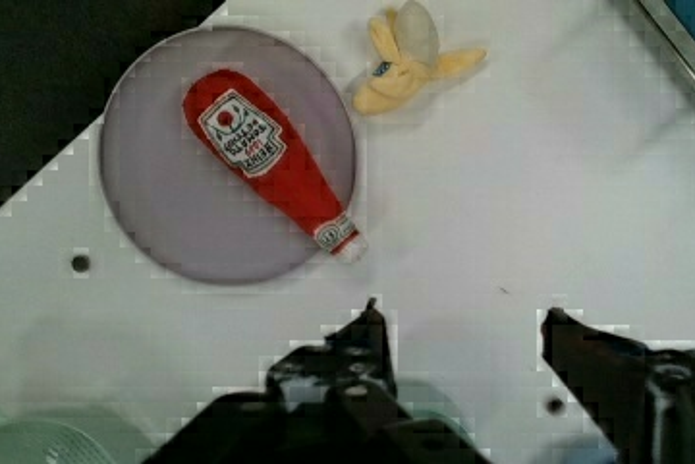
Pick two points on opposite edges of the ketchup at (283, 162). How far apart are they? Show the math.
Real span ≈ 5.8 cm
Edge pixels: (257, 190), (303, 143)
Span in pixels = √((303 - 257)² + (190 - 143)²) = 66 px
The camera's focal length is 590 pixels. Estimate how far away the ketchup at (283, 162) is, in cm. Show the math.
Depth = focal length × real span / span in pixels = 590 × 5.8 / 66 = 51.8 cm
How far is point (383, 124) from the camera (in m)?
0.587
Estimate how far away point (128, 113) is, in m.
0.543
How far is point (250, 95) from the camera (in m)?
0.524
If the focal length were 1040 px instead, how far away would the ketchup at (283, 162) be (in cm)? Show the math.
Depth = focal length × real span / span in pixels = 1040 × 5.8 / 66 = 91.4 cm
